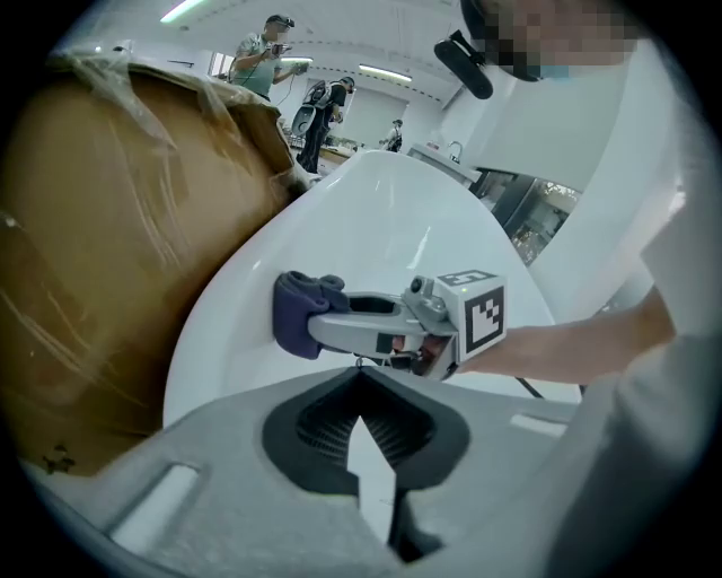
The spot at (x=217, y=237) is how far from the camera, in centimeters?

11.8 cm from the camera.

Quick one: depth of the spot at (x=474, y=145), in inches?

Approximately 48.8 in.

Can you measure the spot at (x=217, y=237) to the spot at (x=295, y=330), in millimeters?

Estimated: 110 mm.

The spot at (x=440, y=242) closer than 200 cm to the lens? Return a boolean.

true

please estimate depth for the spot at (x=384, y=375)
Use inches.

I'd estimate 3.6 in.

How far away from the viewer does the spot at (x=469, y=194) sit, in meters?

0.763 m.

